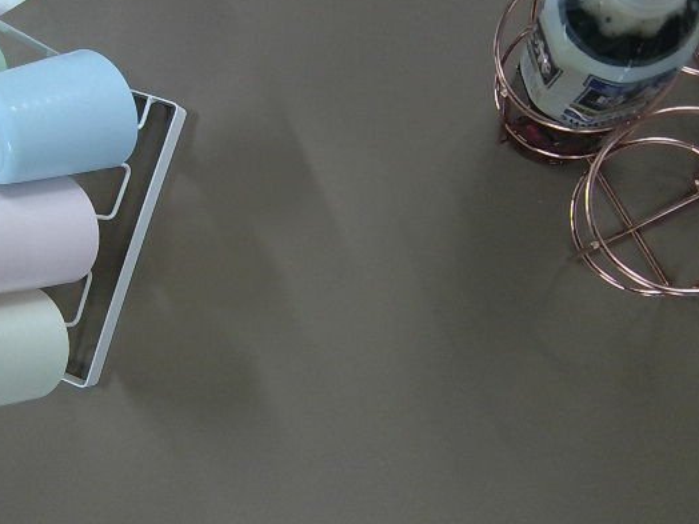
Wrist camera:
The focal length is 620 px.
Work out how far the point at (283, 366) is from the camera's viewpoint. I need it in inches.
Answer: 17.6 inches
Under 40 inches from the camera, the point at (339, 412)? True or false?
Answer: true
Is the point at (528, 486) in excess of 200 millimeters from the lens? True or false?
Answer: true
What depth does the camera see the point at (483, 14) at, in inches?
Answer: 16.9 inches
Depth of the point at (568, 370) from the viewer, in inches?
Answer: 15.8 inches
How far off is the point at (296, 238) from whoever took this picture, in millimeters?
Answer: 450 millimeters
